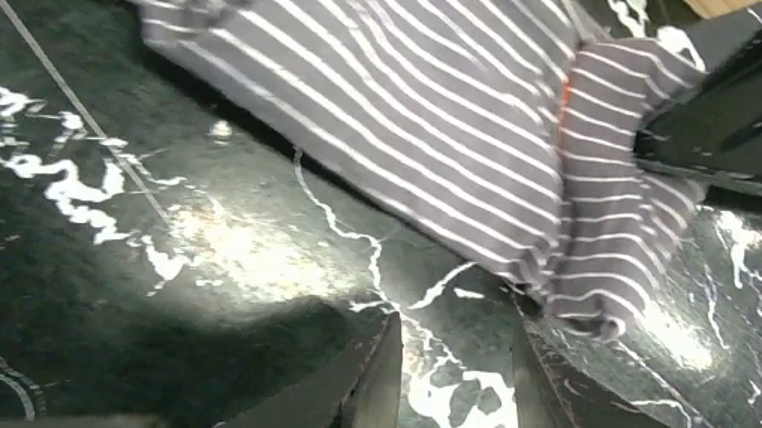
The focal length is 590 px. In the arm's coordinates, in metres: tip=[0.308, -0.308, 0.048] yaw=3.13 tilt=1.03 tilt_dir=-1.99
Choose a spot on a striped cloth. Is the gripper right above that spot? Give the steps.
Striped cloth: pixel (400, 32)
Going straight down, the gripper lands at: (398, 325)
Gap right in the picture ≈ -0.006 m
Gap up in the picture ≈ 0.087 m
Picture right, in the arm's axes = (cos(yaw), sin(yaw)) = (cos(3.13), sin(3.13)) = (-1.000, 0.012)
Picture up, in the arm's axes = (-sin(yaw), cos(yaw)) = (-0.012, -1.000)
Move = gap right · picture right + gap up · picture up = -0.006 · (-1.000, 0.012) + 0.087 · (-0.012, -1.000) = (0.005, -0.087) m
Goal = tip + move = (0.308, -0.308) + (0.005, -0.087) = (0.313, -0.395) m
Distance to move = √(0.005² + (-0.087)²) = 0.087 m
Lined up (within 0.02 m)? 0.087 ≥ 0.02, so no
